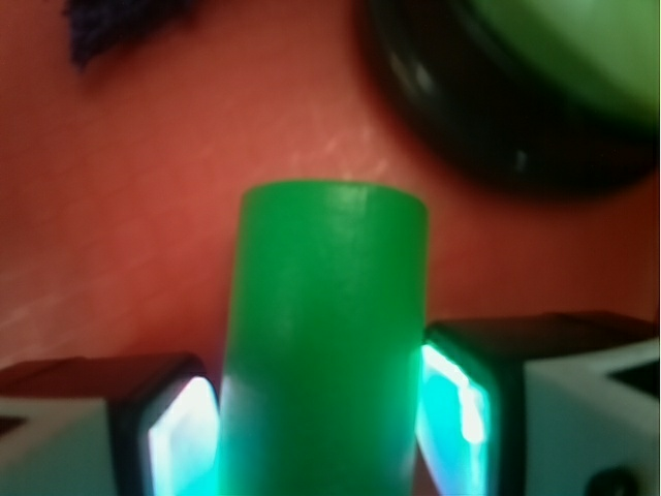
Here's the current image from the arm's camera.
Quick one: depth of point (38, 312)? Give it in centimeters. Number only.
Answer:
9
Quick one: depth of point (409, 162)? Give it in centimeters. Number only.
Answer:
10
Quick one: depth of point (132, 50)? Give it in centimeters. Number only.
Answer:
10
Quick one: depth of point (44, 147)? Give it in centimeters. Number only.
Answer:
9
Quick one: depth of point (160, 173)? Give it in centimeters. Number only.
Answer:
9
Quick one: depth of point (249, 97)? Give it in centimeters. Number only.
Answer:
10
